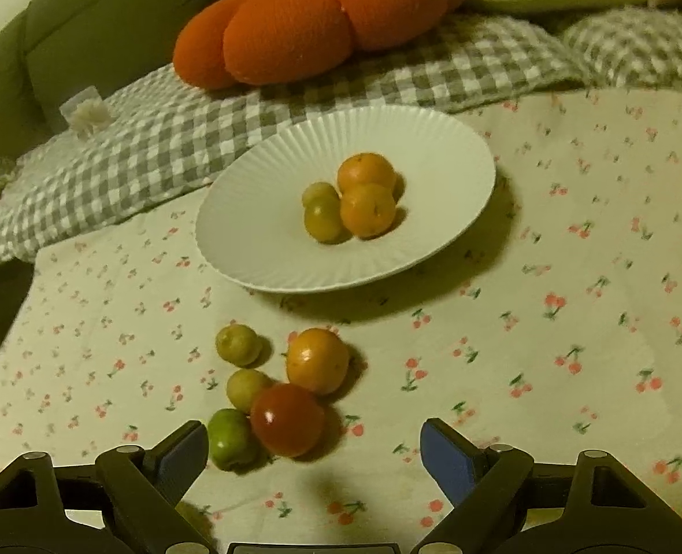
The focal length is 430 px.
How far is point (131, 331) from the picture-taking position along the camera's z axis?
31.0cm

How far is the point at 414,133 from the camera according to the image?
319 mm

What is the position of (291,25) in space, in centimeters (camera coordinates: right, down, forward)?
(-4.1, -22.8, 34.2)

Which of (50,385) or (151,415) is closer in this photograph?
(151,415)

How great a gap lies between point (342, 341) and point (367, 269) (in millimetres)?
42

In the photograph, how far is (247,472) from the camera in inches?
7.82

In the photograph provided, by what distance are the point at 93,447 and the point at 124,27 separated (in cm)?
91.0

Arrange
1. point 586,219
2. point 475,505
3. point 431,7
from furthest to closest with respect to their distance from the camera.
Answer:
point 431,7 → point 586,219 → point 475,505

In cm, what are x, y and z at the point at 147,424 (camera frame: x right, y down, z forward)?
(-12.2, 9.1, 24.1)

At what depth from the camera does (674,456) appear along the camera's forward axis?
0.135m

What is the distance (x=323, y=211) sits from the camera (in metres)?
0.284

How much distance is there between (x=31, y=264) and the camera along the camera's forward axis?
50.1cm

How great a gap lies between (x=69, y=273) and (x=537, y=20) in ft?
2.198

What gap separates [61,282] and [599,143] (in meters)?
0.549

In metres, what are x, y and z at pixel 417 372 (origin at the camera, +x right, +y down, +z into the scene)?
(0.039, 0.047, 0.210)

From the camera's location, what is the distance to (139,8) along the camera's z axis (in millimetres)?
738

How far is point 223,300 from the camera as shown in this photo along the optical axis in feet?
0.950

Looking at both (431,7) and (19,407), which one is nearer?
(19,407)

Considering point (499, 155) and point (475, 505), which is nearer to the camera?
point (475, 505)

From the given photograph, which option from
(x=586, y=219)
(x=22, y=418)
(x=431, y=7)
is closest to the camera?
(x=586, y=219)

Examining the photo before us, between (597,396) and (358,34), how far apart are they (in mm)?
349

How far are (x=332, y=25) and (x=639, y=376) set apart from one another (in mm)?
355

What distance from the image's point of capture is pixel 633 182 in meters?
0.253
